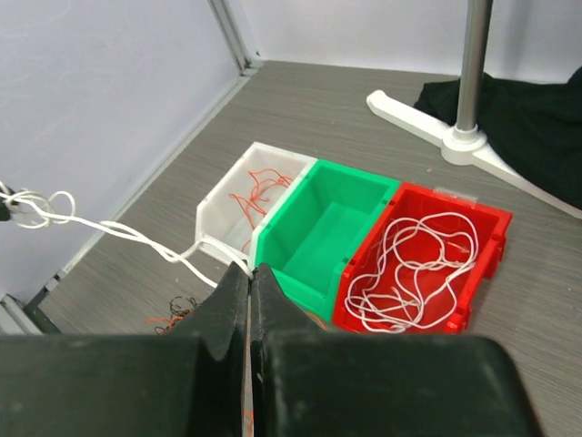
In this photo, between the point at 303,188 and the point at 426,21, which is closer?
the point at 303,188

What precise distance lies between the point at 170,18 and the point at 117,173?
33.5 cm

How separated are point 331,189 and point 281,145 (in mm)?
188

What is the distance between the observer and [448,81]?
664mm

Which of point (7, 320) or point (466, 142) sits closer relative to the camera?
point (466, 142)

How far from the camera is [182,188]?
72.0 cm

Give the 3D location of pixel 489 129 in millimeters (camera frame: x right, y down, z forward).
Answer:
(264, -118, 549)

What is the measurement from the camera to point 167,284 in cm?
58.9

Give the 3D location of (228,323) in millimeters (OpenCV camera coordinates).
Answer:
(-14, 23, 85)

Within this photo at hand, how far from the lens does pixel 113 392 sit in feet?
0.10

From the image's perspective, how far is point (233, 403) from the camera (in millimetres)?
59

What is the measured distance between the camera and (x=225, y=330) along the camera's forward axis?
0.08 m

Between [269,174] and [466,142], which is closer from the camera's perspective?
[466,142]

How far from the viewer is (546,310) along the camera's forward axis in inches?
16.75

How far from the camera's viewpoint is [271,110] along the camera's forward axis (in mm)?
788

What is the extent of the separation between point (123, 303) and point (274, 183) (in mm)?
304

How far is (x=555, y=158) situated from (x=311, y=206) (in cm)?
29.7

